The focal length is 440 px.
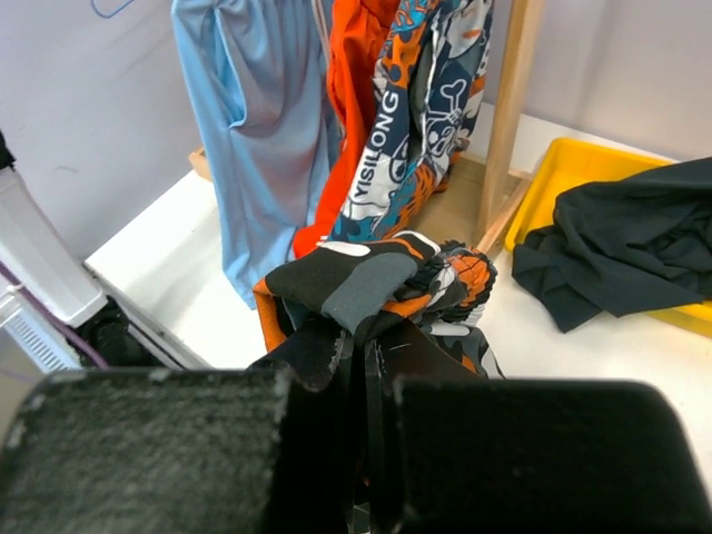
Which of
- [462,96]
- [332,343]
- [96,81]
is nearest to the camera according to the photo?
[332,343]

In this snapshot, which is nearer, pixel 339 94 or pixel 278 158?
pixel 339 94

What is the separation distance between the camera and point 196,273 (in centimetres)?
71.6

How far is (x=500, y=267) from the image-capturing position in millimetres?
620

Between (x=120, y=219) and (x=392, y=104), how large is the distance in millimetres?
697

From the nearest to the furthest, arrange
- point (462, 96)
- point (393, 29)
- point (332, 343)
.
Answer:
point (332, 343) → point (393, 29) → point (462, 96)

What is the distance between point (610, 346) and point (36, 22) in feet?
2.956

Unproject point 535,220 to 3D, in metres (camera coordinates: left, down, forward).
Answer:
(-0.260, -0.054, 0.645)

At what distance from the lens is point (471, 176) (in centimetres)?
72.7

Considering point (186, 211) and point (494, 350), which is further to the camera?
point (186, 211)

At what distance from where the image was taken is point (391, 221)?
0.388m

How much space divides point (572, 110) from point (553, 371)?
49.6cm

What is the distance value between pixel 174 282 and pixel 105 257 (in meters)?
0.166

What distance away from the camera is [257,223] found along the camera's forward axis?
579 mm

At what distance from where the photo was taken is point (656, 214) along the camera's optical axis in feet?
1.749

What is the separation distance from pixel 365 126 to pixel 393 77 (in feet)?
0.224

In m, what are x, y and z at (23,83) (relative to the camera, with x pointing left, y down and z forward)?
(0.501, -0.252, 0.619)

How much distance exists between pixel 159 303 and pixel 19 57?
40.2 cm

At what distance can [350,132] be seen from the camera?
0.373m

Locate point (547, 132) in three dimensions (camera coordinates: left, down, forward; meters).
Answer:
(-0.344, -0.230, 0.795)

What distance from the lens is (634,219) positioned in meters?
0.537

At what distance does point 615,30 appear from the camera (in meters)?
0.648
